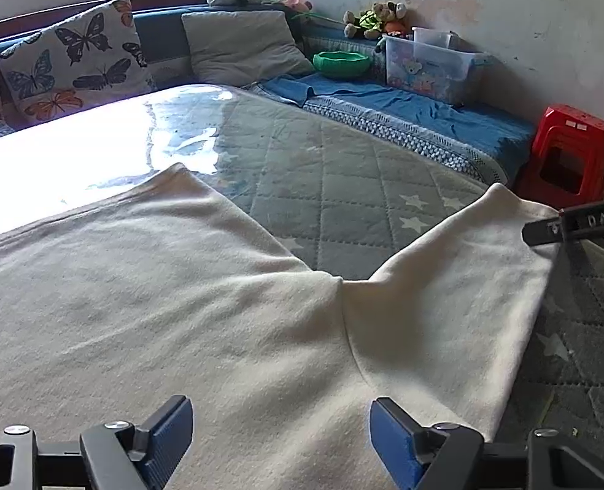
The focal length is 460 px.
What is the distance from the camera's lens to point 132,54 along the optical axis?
5.678 feet

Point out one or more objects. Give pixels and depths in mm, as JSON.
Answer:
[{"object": "quilted table", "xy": [341, 171], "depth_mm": 410}, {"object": "cream garment", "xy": [132, 306], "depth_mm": 234}]

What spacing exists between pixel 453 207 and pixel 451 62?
1.681 meters

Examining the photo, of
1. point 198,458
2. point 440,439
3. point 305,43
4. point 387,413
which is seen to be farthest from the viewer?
point 305,43

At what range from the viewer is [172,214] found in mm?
316

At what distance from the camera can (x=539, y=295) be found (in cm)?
26.4

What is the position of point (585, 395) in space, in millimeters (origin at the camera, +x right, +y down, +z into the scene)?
(155, 76, 202)

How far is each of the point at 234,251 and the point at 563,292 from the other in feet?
0.746

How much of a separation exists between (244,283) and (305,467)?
0.117 m

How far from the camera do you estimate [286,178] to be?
0.388 meters

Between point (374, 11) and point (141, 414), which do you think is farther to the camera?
point (374, 11)

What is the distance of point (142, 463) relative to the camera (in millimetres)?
87

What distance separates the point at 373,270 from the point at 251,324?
0.314 feet

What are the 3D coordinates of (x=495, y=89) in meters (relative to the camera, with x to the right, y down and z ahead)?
(0.899, -0.743, 1.903)

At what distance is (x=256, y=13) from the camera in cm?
210.3

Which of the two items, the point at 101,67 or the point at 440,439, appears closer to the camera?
the point at 440,439

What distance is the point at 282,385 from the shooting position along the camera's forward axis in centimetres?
19.5

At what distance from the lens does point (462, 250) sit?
30.5cm
